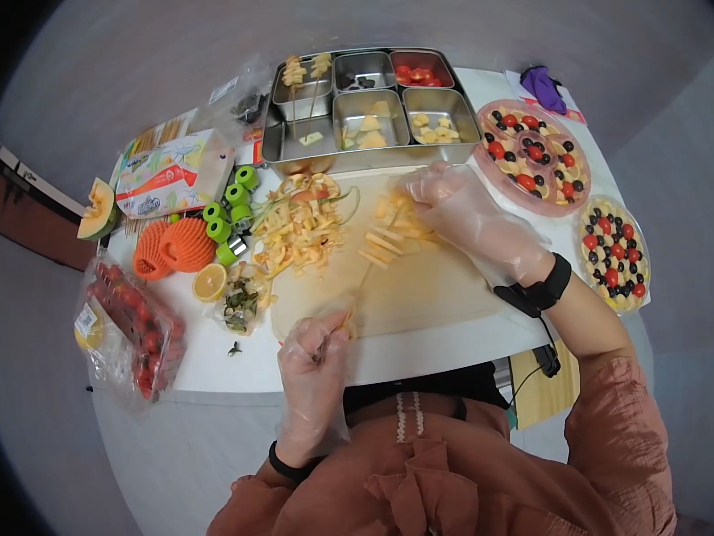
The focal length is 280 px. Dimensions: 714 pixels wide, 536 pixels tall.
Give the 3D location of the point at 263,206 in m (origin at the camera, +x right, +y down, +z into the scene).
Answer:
(-0.142, -0.093, 0.395)

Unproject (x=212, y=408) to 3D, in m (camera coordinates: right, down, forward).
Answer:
(-0.597, 0.555, 0.892)

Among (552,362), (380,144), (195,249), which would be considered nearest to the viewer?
(195,249)

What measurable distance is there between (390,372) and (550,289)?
224mm

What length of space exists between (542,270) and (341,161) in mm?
318

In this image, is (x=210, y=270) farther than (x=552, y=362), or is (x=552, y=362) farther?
(x=552, y=362)

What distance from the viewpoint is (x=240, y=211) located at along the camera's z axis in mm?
383

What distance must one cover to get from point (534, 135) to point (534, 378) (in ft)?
1.895

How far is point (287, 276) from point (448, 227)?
217mm

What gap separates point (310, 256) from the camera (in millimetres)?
360

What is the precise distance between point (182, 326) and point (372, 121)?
45.1cm

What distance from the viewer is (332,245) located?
37.2 centimetres

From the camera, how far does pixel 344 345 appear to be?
0.273 meters

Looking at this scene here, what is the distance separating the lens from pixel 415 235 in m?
0.359

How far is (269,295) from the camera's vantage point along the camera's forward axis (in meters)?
0.362

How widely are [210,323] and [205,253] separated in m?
0.102

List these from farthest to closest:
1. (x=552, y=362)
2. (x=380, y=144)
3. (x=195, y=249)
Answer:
1. (x=552, y=362)
2. (x=380, y=144)
3. (x=195, y=249)

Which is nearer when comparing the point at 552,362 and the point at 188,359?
the point at 188,359

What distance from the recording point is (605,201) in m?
0.358

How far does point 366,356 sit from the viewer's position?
1.130 feet

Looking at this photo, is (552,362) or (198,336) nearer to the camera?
(198,336)

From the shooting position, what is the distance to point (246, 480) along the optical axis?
260 millimetres

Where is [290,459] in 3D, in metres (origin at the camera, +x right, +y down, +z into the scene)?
(-0.081, 0.214, 0.250)
